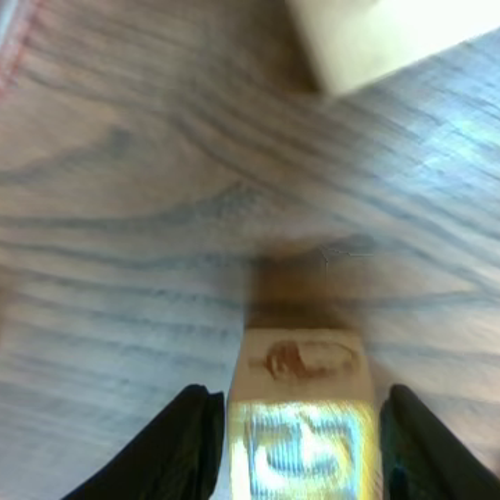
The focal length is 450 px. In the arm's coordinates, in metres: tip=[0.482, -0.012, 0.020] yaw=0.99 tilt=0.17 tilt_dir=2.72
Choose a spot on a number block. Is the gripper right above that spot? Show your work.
Number block: pixel (304, 456)
Spot straight below the gripper: (281, 410)
Offset right in the picture ≈ 0.005 m
Offset up in the picture ≈ -0.004 m
Picture right, in the arm's axes = (cos(yaw), sin(yaw)) = (cos(0.99), sin(0.99)) = (0.549, 0.836)
Picture up, in the arm's axes = (-sin(yaw), cos(yaw)) = (-0.836, 0.549)
Move = offset right × picture right + offset up × picture up = 0.005 × (0.549, 0.836) + (-0.004) × (-0.836, 0.549) = (0.006, 0.002) m
Target = tip + move = (0.482, -0.012) + (0.006, 0.002) = (0.488, -0.010) m
Length of the move = √(0.006² + 0.002²) = 0.006 m
Lined up (within 0.02 m)? 0.006 < 0.02, so yes
